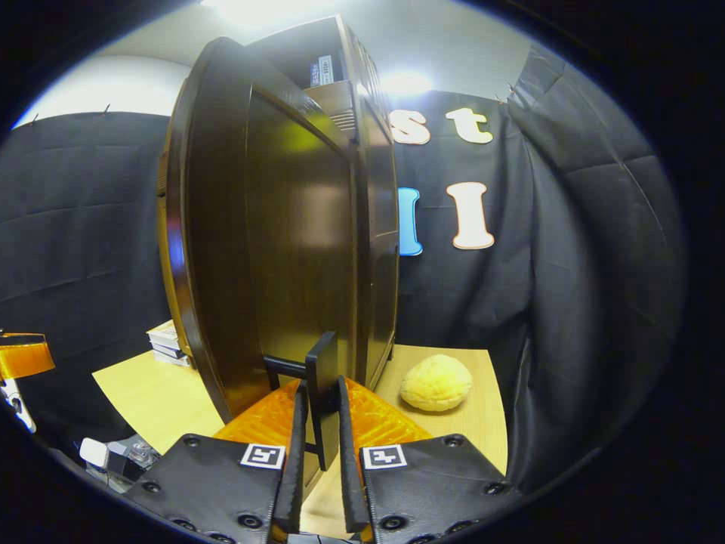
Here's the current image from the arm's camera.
Question: Estimate the depth separation of point (x=453, y=244) relative to point (x=187, y=388). A rough figure will do.
Answer: 55 cm.

Question: What is the depth value of point (x=148, y=261)? A rough figure will do.
Answer: 81 cm.

Question: If I'm looking through this camera, how far away is point (x=190, y=430)? A rough figure will do.
Answer: 34 cm.

Question: What's the camera's distance to point (x=269, y=260)? A rough figure will do.
Answer: 14 cm.

